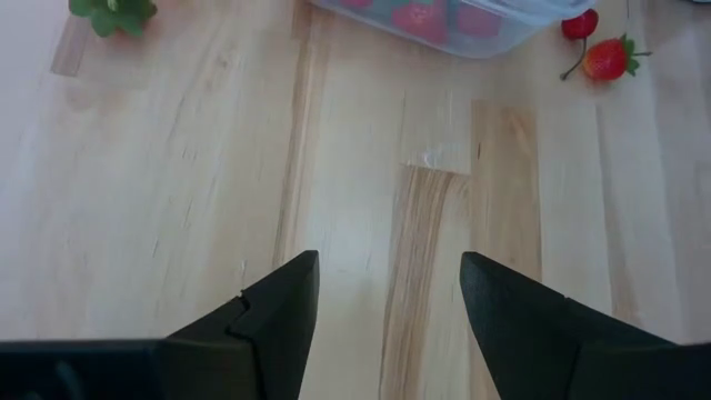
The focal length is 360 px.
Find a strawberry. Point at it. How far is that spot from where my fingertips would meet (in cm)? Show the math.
Where the fingertips would meet: at (391, 266), depth ≈ 11.0 cm
Strawberry: at (426, 23), depth ≈ 19.7 cm
Ahead = object depth - fingertip depth = 19.7 - 11.0 = 8.7 cm
Right of the fingertips ≈ 2.7 cm
Down from the fingertips ≈ -11.8 cm
Straight-line distance = √(ahead² + right² + down²) = √(8.7² + 2.7² + (-11.8)²) = 14.9 cm
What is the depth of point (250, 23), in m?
0.199
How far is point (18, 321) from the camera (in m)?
0.147
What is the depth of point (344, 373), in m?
0.165
